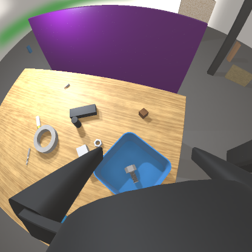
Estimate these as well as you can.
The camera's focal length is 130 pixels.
Query: Within 0.03 m, is the end effector aimed at the block at 143,113?
[1] Yes
[2] No
Result: [1] Yes
Query: How far should the end effector advance along its axis to be level with the cylinder at 76,122?
[1] 0.428 m
[2] 0.218 m
[3] 0.156 m
[4] 0.306 m
Result: [4] 0.306 m
Query: how much further does the gripper need to advance to be level with the block at 143,113
[1] 0.577 m
[2] 0.925 m
[3] 0.360 m
[4] 0.225 m
Result: [3] 0.360 m
Query: tool tip to the bolt at 131,171, distance please
[1] 0.293 m
[2] 0.173 m
Result: [1] 0.293 m
Query: Sideways distance, fingertips to the cylinder at 76,122?
[1] 0.233 m right
[2] 0.233 m left
Result: [2] 0.233 m left
